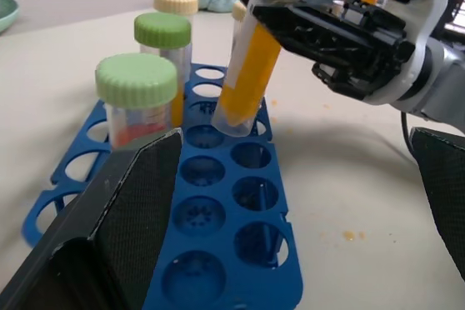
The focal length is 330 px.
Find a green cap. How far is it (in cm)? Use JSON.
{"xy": [134, 81], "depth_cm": 13.8}
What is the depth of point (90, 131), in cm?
24.4
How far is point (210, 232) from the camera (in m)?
0.166
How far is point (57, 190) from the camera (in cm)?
17.0
